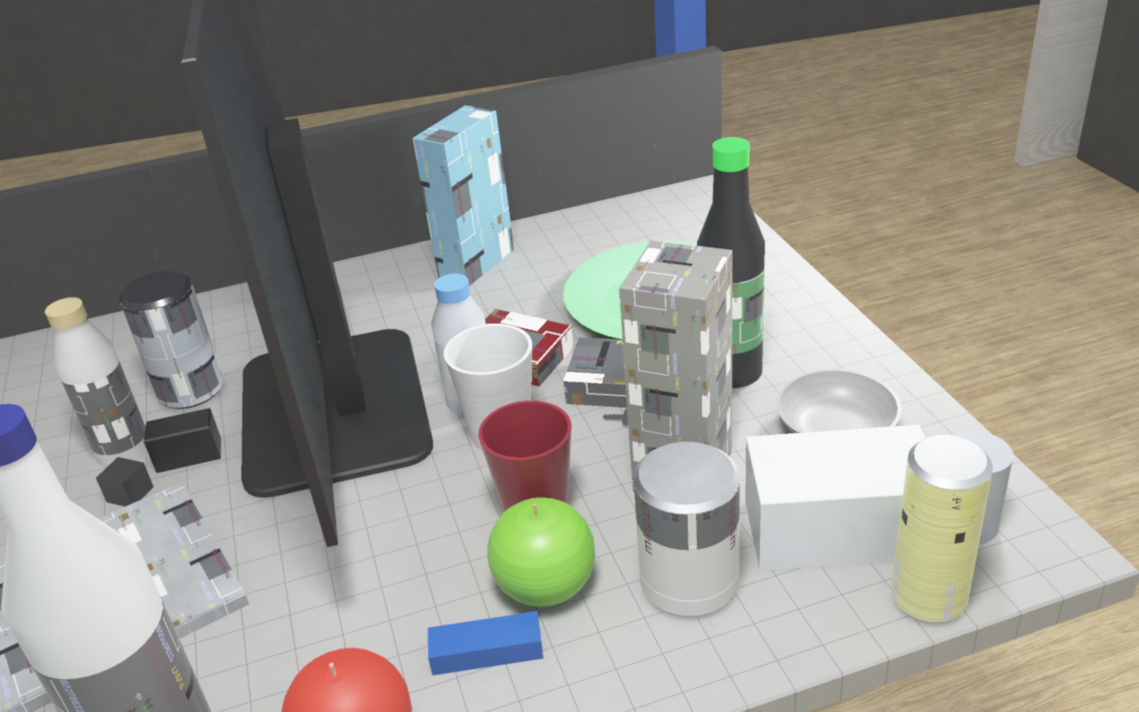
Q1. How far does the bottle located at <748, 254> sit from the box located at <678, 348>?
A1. Roughly 16.9 cm

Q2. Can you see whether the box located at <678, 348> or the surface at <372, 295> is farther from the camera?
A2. The surface at <372, 295>

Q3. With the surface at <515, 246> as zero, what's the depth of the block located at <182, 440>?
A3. Roughly -30.0 cm

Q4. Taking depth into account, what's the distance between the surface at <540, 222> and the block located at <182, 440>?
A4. Roughly 51.9 cm

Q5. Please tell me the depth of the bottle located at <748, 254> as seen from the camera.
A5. Roughly 92.2 cm

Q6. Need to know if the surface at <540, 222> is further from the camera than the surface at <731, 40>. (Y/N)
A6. N

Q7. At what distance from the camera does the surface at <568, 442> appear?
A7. Roughly 82.6 cm

